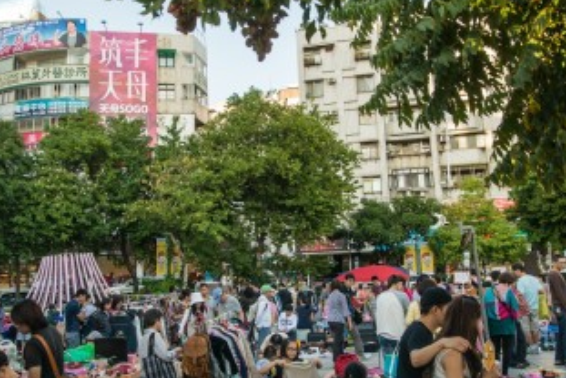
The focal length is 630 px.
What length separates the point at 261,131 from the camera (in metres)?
29.0

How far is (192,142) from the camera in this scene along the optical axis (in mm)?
29765

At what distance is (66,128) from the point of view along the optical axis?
3133 centimetres

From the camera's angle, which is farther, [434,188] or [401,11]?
[434,188]

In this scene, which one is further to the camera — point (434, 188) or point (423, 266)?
point (434, 188)

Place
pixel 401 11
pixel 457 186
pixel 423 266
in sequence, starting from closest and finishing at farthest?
pixel 401 11 < pixel 423 266 < pixel 457 186

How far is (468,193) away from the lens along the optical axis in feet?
135

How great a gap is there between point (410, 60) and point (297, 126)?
23.2 m

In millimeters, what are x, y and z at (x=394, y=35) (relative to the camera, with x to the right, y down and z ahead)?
(1049, -1466, 6116)

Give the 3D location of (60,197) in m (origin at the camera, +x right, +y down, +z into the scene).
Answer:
(-10.46, 0.39, 29.16)

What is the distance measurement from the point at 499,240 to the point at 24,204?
2673cm

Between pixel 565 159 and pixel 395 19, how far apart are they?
2.47 metres

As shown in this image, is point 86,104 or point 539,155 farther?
point 86,104

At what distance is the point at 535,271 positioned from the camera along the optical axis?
39.8m

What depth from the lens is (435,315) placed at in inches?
191

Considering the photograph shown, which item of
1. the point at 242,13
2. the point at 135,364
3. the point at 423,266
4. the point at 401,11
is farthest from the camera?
the point at 423,266

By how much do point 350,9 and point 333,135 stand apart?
2426cm

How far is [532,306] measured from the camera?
12730 mm

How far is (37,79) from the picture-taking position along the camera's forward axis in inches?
1819

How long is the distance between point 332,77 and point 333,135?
1941 centimetres

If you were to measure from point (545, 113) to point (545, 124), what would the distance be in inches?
2.9

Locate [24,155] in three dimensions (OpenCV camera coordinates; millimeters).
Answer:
(-13284, -1724, 31758)

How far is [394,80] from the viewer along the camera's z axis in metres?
5.88
